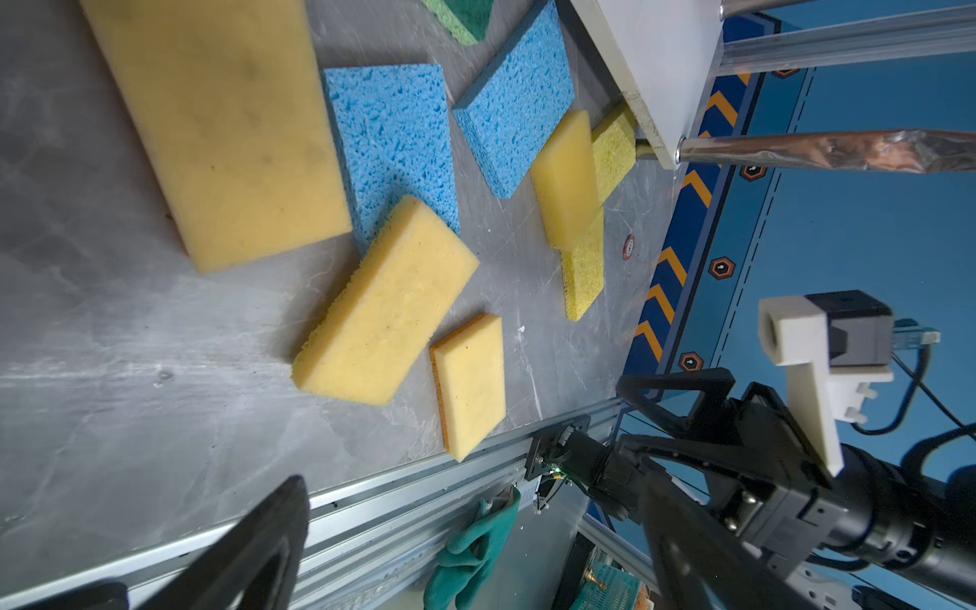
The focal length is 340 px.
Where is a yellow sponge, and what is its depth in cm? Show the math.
Pixel: (357, 357)
Opposite edges: (331, 397), (444, 223)
Size in the image = √((444 - 331)² + (397 - 223)²) = 207 px
Actual size ≈ 11.4 cm
Depth = focal length × actual size / size in the image = 340 × 11.4 / 207 = 18.7 cm
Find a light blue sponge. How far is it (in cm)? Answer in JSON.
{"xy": [510, 111], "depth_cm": 25.4}
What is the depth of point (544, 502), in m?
0.569
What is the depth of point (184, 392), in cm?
16.4
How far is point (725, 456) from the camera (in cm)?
19.1
